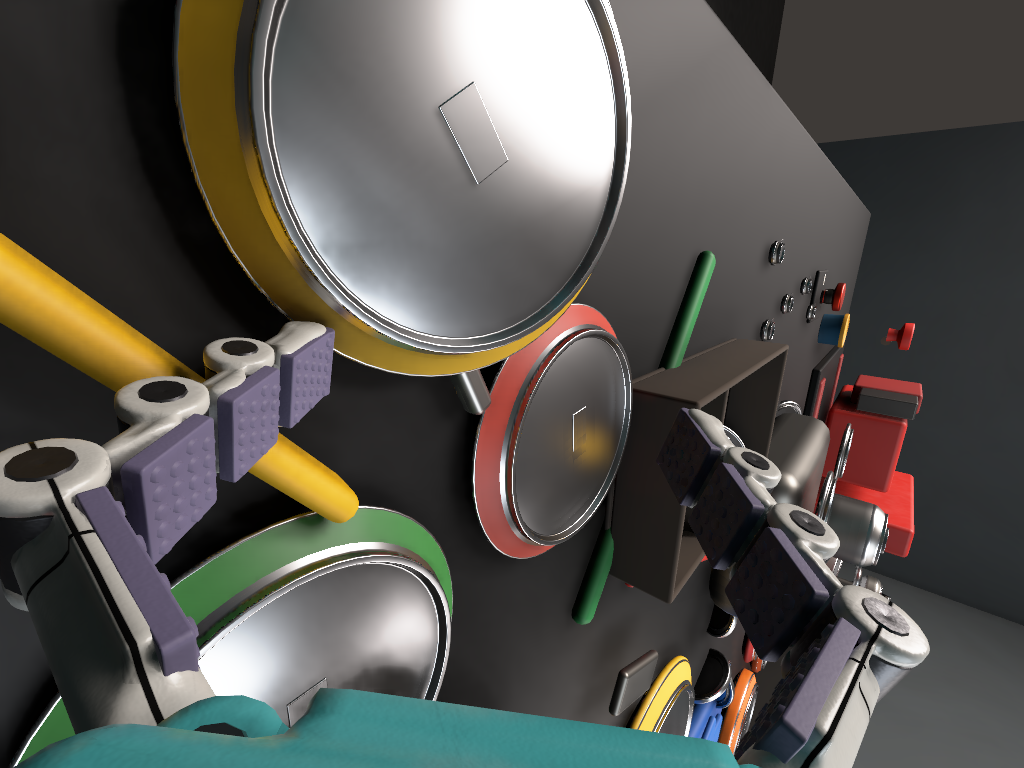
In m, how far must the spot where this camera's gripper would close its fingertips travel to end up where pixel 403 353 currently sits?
0.037

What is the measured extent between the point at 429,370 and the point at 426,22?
0.338 feet

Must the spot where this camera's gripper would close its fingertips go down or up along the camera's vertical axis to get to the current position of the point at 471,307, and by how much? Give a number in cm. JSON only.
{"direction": "up", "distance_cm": 3.1}

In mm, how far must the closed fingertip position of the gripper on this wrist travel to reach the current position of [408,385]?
59

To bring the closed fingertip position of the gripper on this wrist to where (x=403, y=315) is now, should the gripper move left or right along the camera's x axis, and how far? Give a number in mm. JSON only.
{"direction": "left", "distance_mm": 31}

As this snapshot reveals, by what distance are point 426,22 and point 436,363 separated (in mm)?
100

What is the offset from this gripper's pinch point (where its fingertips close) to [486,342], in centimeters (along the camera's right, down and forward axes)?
(-0.6, -1.9, 1.7)

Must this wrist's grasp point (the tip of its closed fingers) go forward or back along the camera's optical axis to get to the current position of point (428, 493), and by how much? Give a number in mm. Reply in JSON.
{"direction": "forward", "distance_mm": 65}

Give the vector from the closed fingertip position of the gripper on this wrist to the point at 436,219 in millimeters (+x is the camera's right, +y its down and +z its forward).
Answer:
(-20, -55, -8)

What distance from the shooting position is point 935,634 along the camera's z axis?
7.255 feet

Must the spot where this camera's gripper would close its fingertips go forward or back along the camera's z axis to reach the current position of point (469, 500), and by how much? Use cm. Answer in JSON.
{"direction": "forward", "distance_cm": 8.9}

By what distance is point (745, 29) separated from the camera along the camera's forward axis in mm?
2665

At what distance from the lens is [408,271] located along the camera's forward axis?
0.143 metres

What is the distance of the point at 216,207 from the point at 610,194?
0.439 feet

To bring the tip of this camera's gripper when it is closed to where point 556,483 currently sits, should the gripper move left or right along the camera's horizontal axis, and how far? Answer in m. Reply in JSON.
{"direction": "right", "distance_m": 0.029}

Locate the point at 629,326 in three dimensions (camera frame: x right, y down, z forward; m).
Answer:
(0.088, -0.043, 0.342)

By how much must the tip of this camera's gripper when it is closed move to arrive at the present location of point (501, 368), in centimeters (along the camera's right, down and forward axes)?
(-0.2, -1.2, 7.1)

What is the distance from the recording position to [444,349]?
0.515ft

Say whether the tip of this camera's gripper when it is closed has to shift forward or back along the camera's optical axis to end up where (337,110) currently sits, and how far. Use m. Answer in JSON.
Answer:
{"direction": "back", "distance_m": 0.033}

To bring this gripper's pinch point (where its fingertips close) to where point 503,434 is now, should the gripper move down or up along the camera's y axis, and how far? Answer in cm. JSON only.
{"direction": "down", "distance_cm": 2.0}
